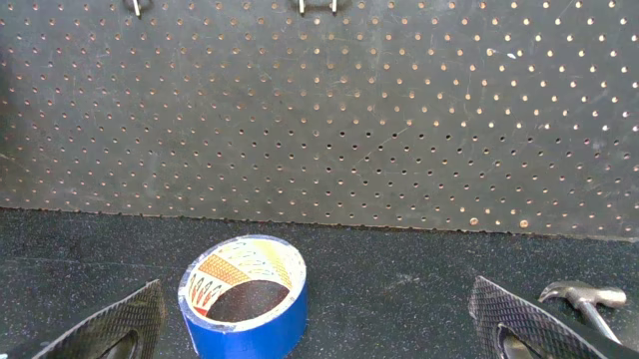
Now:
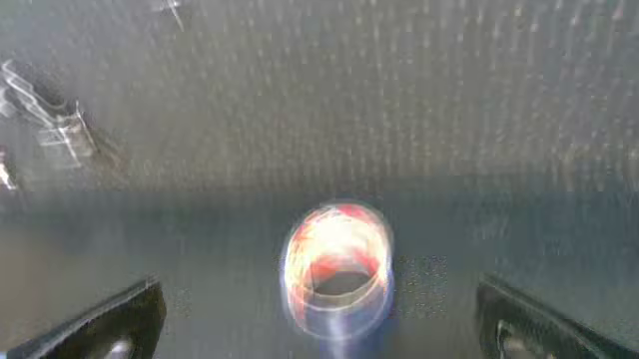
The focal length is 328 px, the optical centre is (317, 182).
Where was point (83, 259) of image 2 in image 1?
out of view
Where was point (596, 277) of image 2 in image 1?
hidden
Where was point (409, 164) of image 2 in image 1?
[331, 203]
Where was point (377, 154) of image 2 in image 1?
[302, 190]
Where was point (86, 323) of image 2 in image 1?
on the gripper
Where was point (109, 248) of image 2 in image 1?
out of view
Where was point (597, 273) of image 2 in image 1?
hidden
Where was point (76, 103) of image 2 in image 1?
out of view
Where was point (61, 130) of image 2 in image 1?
out of view
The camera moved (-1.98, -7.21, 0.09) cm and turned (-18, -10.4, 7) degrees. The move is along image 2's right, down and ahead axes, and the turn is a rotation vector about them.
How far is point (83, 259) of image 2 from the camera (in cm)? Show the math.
Match in image 1: out of view, so can't triangulate
Depth by eye ~ 42.1 cm
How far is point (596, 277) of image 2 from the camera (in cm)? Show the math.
Match in image 1: hidden, so can't triangulate
Depth by eye ~ 26.2 cm
